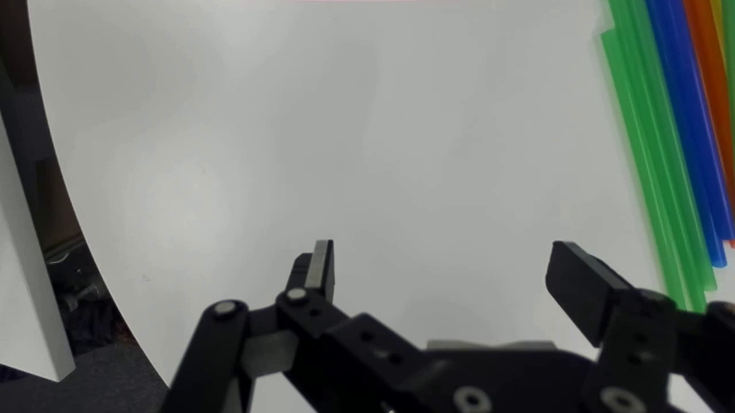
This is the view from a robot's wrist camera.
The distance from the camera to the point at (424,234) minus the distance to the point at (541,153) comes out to five centimetres.
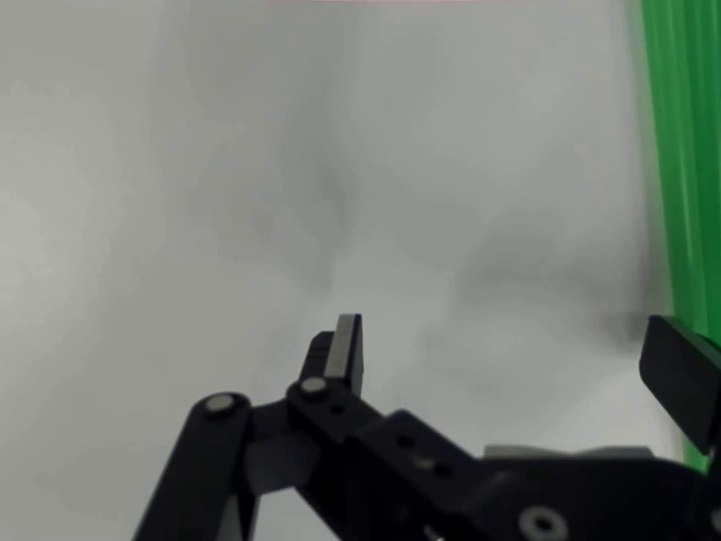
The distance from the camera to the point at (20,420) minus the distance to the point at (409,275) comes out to nine centimetres.
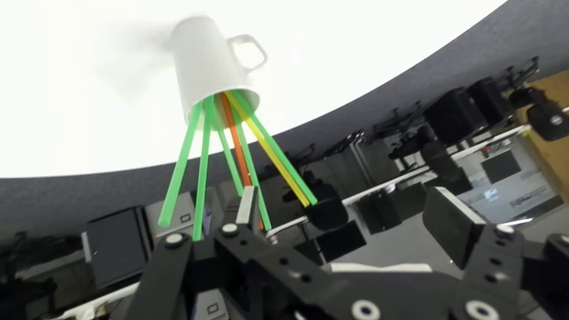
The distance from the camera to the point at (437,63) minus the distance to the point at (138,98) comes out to two hundred thirty-six centimetres.
